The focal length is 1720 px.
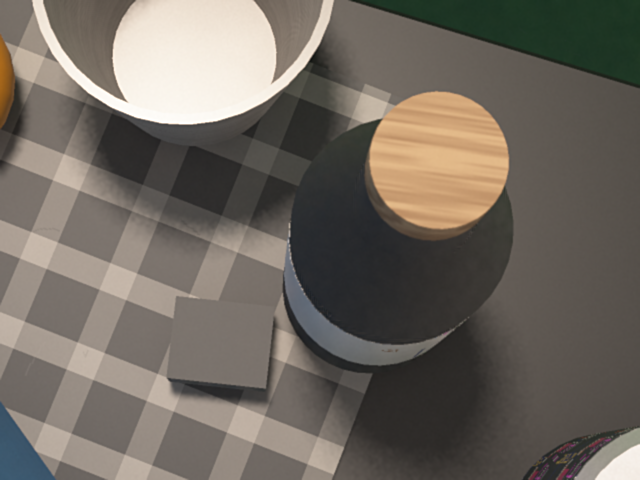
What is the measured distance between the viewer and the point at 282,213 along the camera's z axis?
60.1cm

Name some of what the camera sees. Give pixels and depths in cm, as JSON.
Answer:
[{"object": "bottle", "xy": [398, 233], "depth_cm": 39.0}]

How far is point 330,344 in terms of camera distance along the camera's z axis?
0.532 metres

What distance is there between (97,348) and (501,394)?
0.461ft

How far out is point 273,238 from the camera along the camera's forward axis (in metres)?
0.599

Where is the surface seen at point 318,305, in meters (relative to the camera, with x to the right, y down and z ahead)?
(0.000, 0.018, 0.469)

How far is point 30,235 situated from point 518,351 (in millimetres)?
174

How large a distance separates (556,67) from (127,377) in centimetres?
18.7

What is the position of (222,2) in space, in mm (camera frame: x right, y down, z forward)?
(-34, -84, 607)

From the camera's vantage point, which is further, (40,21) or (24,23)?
(24,23)

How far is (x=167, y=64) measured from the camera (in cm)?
60.3

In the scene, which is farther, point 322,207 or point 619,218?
point 619,218

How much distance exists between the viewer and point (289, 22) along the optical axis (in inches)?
22.66

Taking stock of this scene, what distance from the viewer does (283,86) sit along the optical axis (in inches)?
19.93

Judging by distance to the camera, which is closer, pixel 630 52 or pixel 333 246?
pixel 333 246

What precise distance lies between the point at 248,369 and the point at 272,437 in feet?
0.101

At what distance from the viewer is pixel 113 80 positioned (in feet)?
1.947

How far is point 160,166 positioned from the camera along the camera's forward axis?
60.2 centimetres
